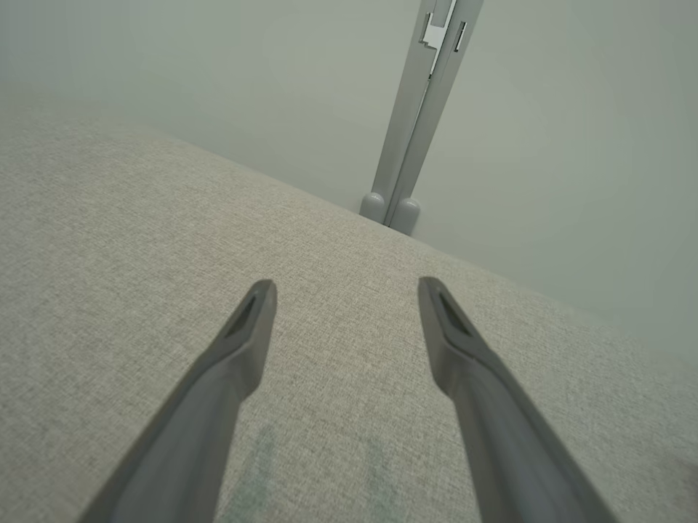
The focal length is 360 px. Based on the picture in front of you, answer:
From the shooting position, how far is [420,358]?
0.653 ft

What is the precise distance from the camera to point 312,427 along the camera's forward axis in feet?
0.510

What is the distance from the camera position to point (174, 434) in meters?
0.060

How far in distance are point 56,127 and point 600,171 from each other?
630 mm

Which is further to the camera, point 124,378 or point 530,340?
point 530,340

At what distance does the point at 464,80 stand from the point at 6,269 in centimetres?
51.7

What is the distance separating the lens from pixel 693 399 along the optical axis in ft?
0.762

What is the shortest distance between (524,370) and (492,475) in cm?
17.4

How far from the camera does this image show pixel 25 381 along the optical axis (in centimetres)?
14.2

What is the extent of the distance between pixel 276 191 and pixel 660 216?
51.4 centimetres

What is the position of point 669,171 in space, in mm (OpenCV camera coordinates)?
(407, -114, 458)

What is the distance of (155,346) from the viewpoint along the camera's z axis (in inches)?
6.55

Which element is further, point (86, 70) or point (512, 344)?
point (86, 70)

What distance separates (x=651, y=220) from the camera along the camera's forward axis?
1.625ft

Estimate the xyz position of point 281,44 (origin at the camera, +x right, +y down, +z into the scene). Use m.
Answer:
(-0.099, -0.320, 0.519)

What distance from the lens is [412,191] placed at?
0.595 meters

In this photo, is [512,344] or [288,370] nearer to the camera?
[288,370]

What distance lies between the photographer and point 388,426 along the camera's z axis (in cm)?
16.4

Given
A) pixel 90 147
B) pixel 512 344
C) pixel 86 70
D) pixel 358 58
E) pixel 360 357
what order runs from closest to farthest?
pixel 360 357, pixel 512 344, pixel 90 147, pixel 358 58, pixel 86 70

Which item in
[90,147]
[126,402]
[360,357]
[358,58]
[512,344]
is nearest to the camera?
[126,402]

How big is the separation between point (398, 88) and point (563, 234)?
328 millimetres

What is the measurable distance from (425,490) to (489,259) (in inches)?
20.45

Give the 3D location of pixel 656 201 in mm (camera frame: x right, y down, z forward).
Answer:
(408, -80, 481)
